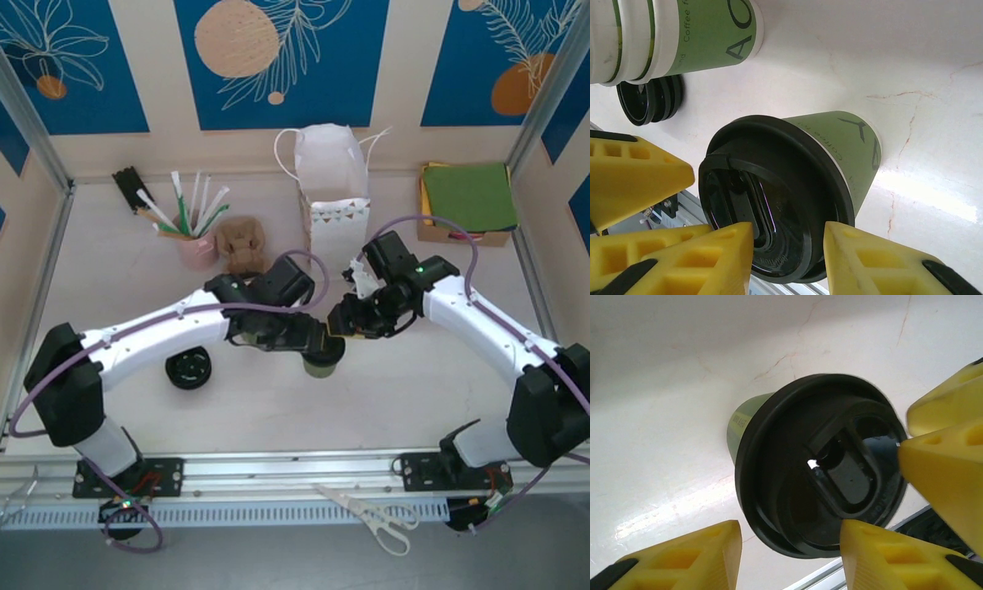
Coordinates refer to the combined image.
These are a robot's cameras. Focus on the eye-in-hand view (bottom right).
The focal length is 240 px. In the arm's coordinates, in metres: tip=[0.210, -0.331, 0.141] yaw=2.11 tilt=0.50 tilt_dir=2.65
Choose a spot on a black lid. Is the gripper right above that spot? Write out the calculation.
Black lid: at (819, 479)
Going straight down, the gripper lands at: (791, 532)
Gap right in the image ≈ 0.010 m
Gap up in the image ≈ 0.022 m
Image right, in the arm's axes = (cos(yaw), sin(yaw)) = (cos(2.11), sin(2.11)) = (-0.513, 0.858)
Image up, in the arm's axes = (-sin(yaw), cos(yaw)) = (-0.858, -0.513)
Move = gap right × image right + gap up × image up = 0.010 × (-0.513, 0.858) + 0.022 × (-0.858, -0.513) = (-0.024, -0.003) m
Goal = tip + move = (0.210, -0.331) + (-0.024, -0.003) = (0.186, -0.334) m
Distance to move = √((-0.024)² + (-0.003)²) = 0.024 m
Lined up (within 0.02 m)? 0.024 ≥ 0.02, so no
